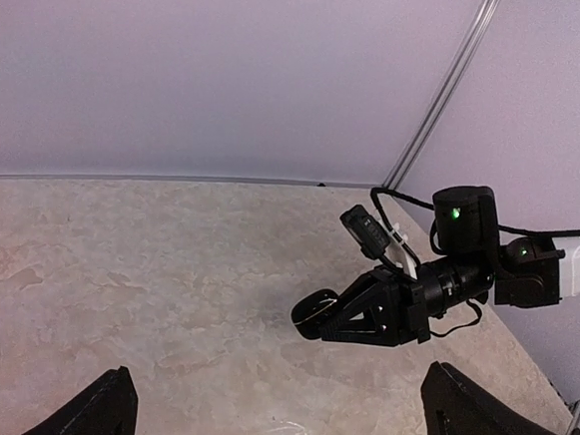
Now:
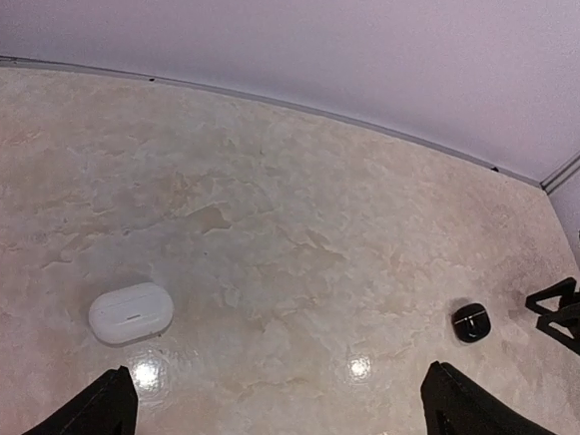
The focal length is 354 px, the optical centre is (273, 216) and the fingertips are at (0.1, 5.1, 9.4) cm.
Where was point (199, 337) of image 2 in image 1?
[22, 369]
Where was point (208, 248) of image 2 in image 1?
[25, 300]
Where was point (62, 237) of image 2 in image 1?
out of view
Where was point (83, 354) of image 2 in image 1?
out of view
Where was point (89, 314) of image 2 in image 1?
out of view
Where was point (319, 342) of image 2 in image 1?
[126, 361]
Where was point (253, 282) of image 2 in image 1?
[62, 321]
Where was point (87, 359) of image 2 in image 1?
out of view
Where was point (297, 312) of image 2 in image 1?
[104, 339]
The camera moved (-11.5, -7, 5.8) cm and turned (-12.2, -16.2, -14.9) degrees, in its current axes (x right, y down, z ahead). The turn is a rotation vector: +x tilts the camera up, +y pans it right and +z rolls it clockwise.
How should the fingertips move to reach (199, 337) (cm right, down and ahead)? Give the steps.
In image 1: (22, 369)
Lens distortion: too large to triangulate
Depth: about 26.8 cm
Right of the camera: about -5.9 cm
Down from the camera: about 9.7 cm
From the fingertips = (right, down, depth) - fingertips = (-5.9, 9.7, 26.8) - (0.1, 5.1, 9.4) = (-6.0, 4.6, 17.4) cm
If I closed now, would that point be between the fingertips? no
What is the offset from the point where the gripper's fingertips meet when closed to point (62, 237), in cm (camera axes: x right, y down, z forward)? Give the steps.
In image 1: out of view, so can't triangulate
Depth: about 26.9 cm
Right of the camera: about -18.3 cm
Down from the camera: about 1.9 cm
From the fingertips = (right, down, depth) - fingertips = (-18.3, 1.9, 26.9) - (0.1, 5.1, 9.4) = (-18.4, -3.2, 17.5) cm
If I closed now, would that point be between the fingertips? no
